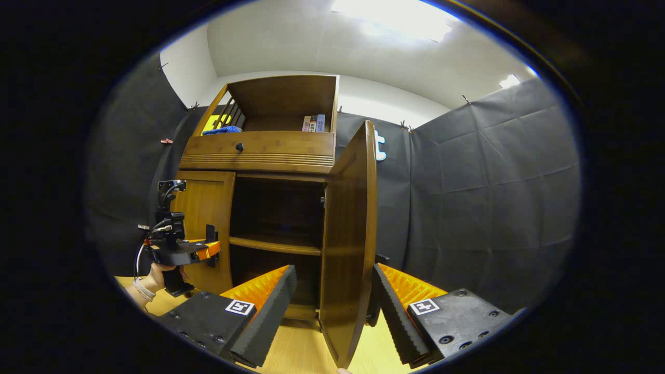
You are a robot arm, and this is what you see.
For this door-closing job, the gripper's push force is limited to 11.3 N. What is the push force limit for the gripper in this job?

11.3 N.

What is the depth value of the cabinet seen at 262,150? Reply in plain English.

The camera sees the cabinet seen at 262,150 at a depth of 17.9 inches.

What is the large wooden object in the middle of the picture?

It is a brown wooden cabinet with doors, a drawer and an open shelf at the top.

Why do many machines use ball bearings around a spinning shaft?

They reduce friction so the shaft can turn smoothly with less wear.

What's the spatial distance between the surface at 421,136 and the cabinet seen at 262,150? Reply in plain English.

In the real scene, the surface at 421,136 and the cabinet seen at 262,150 are separated by 47.0 inches, point to point.

Determine whether the surface at 311,126 is positioned farther from the camera than the surface at 357,305. (yes/no)

Yes

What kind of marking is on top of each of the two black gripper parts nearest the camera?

Each one has a square black-and-white printed marker on it.

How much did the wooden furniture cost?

The photo can't show its price.

